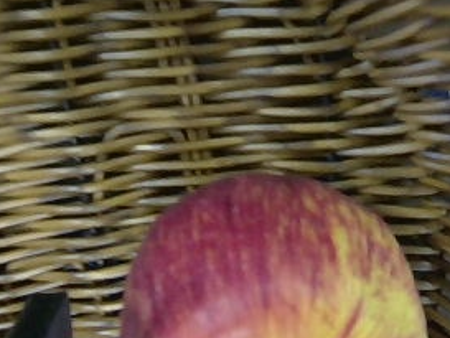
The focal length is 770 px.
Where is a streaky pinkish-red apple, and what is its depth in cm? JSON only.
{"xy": [274, 323], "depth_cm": 15.3}
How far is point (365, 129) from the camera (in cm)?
20.6
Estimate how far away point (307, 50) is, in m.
0.20
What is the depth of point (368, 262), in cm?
16.5
